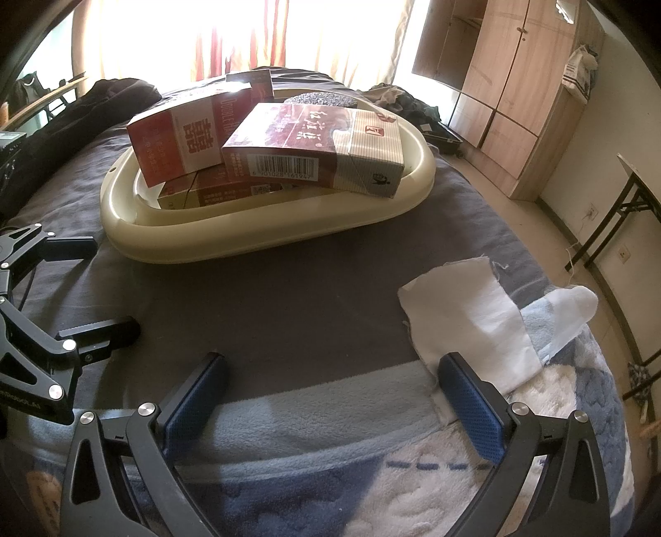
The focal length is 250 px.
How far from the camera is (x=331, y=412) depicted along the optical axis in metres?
0.094

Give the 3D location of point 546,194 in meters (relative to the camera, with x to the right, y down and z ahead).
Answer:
(1.551, -0.621, 1.304)

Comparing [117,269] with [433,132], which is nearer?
[117,269]

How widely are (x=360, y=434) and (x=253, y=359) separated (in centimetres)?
5.7

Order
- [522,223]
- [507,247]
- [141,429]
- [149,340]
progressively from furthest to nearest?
1. [522,223]
2. [507,247]
3. [149,340]
4. [141,429]

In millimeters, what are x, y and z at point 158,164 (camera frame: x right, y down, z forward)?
(-110, -73, 122)

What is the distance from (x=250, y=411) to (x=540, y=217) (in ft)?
6.325

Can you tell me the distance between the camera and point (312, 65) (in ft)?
4.568

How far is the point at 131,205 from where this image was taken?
0.412 ft

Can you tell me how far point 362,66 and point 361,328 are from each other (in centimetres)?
218.0

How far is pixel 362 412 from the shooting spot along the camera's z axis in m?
0.095

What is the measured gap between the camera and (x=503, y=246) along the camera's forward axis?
0.153m

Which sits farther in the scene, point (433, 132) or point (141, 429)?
point (433, 132)

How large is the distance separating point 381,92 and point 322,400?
2043mm

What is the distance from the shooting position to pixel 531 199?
4.493 ft

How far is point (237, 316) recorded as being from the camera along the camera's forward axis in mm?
121

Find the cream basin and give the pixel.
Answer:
[264, 244]

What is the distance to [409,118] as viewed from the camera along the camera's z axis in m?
1.447
